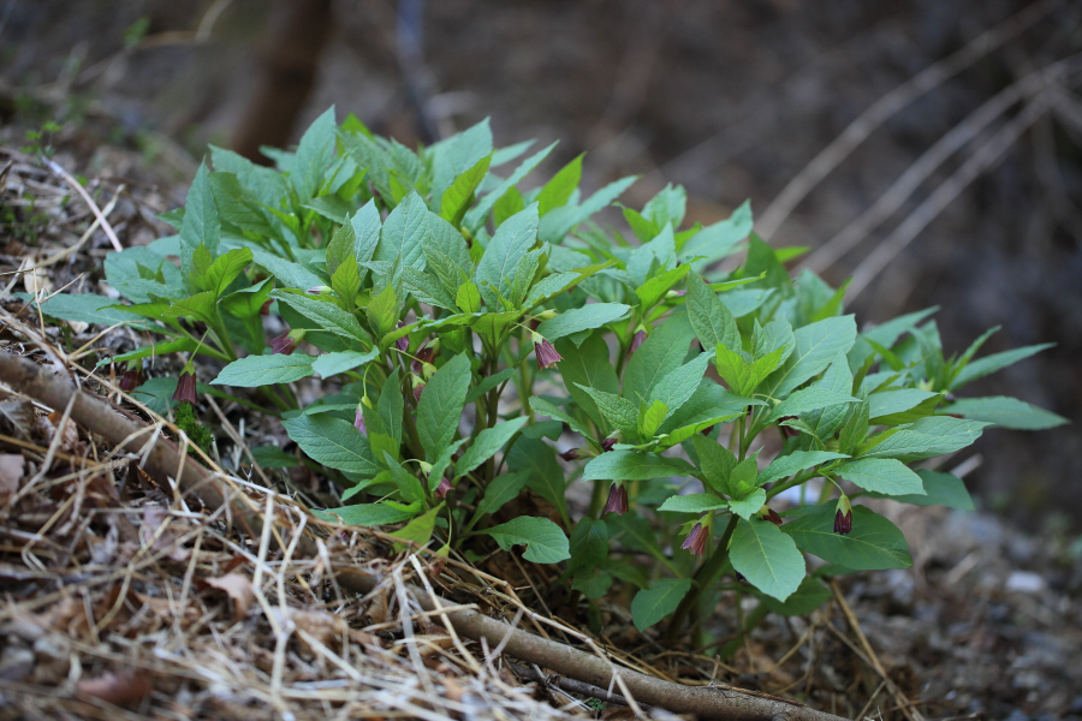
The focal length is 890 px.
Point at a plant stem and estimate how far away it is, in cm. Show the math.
Location: (701, 581)
Opposite edges: (667, 639), (738, 517)
Size in pixels = √((738 − 667)² + (639 − 517)²) = 141 px
True size ≈ 10.0 cm
Distance from the camera = focal length × true size / size in pixels = 890 × 10.0 / 141 = 63.1 cm
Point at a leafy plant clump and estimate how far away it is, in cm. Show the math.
Location: (553, 369)
Opposite edges: (113, 254), (964, 492)
Size in pixels = √((964 − 113)² + (492 − 254)²) = 884 px
True size ≈ 59.3 cm
Distance from the camera = focal length × true size / size in pixels = 890 × 59.3 / 884 = 59.7 cm
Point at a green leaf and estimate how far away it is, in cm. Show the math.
Location: (851, 546)
Opposite edges: (783, 525), (908, 552)
Size in pixels = √((908 − 783)² + (552 − 525)²) = 128 px
True size ≈ 8.2 cm
Distance from the camera = focal length × true size / size in pixels = 890 × 8.2 / 128 = 57.0 cm
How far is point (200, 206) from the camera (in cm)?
61.2
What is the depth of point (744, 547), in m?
0.536
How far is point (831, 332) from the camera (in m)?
0.609
